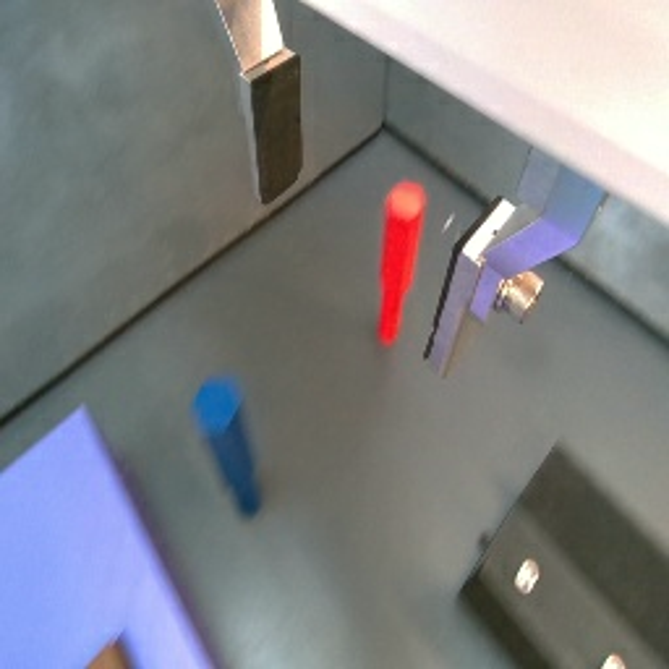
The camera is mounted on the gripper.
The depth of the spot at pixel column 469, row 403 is 11.8 in.
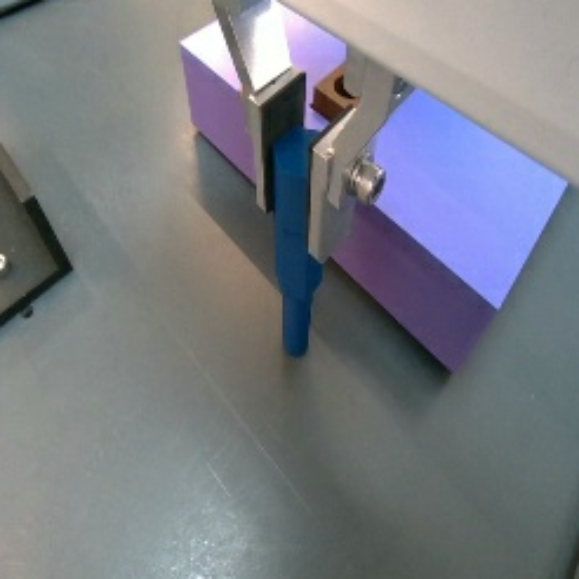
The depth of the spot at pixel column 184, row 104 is 12.0 in.
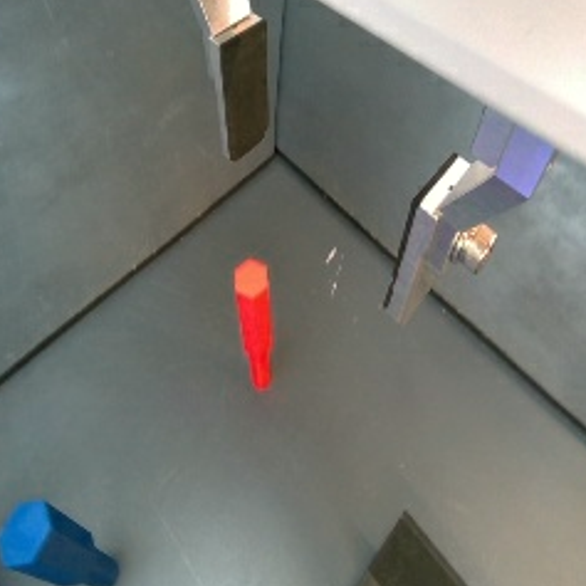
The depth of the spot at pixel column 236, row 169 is 16.3 in.
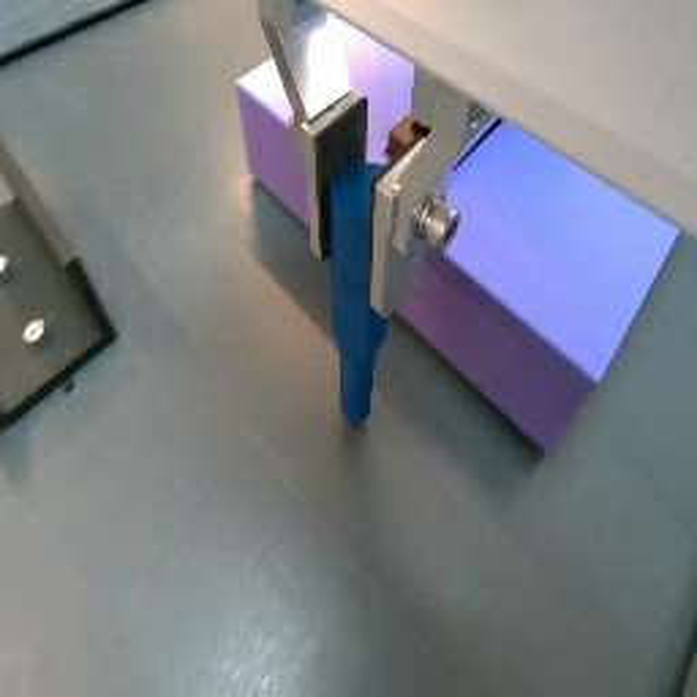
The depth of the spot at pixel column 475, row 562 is 7.4 in.
